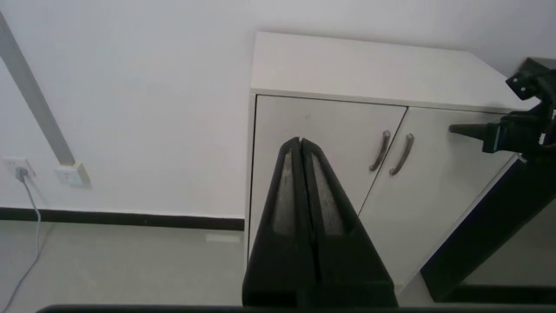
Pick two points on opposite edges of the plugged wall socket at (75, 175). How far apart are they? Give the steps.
Real size ≈ 7.5 cm
Endpoints: (59, 179), (86, 173)
Apparent size = sqrt((86 - 59)^2 + (179 - 173)^2) = 28 px
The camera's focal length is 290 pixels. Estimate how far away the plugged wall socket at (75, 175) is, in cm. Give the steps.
Depth = focal length * real size / apparent size = 290 * 7.5 / 28 = 77.7 cm
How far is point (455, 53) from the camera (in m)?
0.58
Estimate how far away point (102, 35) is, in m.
0.56
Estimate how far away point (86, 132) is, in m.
0.71
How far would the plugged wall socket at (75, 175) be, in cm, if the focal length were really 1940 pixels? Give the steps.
Depth = focal length * real size / apparent size = 1940 * 7.5 / 28 = 519.6 cm
